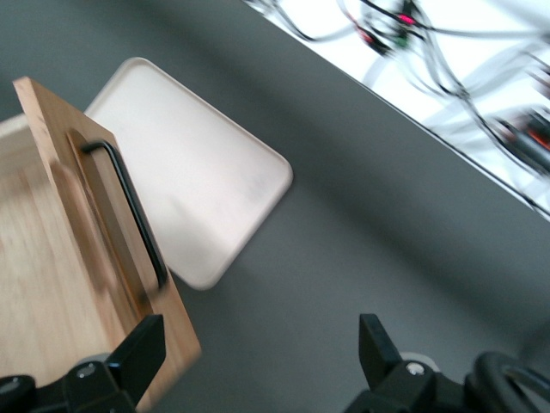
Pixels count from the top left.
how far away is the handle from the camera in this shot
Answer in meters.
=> roughly 0.302 m
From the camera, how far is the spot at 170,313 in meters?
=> roughly 0.328 m
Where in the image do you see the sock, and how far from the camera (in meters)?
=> not in this picture
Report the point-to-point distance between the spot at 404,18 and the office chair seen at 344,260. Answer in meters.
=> no office chair visible
